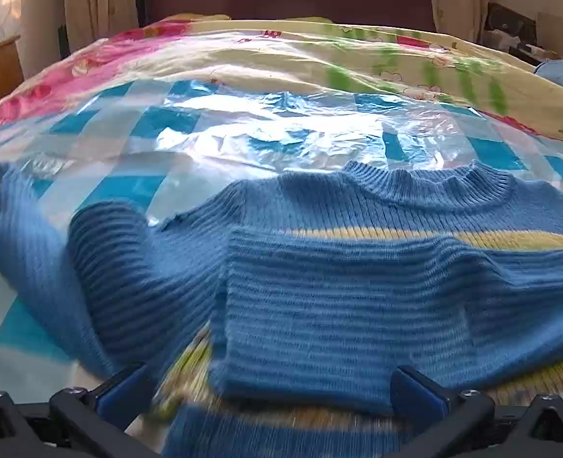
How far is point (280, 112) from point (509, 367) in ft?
1.111

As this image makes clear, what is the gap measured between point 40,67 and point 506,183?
2.356 meters

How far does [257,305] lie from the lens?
0.155 meters

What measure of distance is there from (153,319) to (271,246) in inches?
2.62

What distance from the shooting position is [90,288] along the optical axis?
15.4cm

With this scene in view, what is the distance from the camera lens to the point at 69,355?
146mm

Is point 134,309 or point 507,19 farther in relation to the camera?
point 507,19

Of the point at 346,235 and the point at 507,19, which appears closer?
the point at 346,235

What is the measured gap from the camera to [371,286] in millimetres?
165

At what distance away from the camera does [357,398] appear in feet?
0.427

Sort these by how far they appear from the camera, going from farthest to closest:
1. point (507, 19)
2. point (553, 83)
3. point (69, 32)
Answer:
point (69, 32) > point (507, 19) > point (553, 83)

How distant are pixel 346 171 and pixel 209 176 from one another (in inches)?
4.11

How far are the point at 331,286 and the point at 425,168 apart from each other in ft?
0.634

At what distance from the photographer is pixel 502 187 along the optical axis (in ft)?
0.862

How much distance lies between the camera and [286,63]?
51.3 cm

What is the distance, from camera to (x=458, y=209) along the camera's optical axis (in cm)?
24.0

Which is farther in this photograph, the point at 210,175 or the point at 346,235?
the point at 210,175

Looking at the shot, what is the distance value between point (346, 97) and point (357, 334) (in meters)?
0.357

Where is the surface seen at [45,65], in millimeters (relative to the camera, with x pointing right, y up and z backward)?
(-1403, 1064, -1715)

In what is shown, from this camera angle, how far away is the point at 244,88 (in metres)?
0.442

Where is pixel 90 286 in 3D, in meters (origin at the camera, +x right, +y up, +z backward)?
(-0.091, -0.025, -0.154)

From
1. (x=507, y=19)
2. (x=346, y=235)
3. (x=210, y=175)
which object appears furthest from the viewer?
(x=507, y=19)

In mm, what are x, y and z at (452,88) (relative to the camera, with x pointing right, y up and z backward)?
(262, 226, -491)
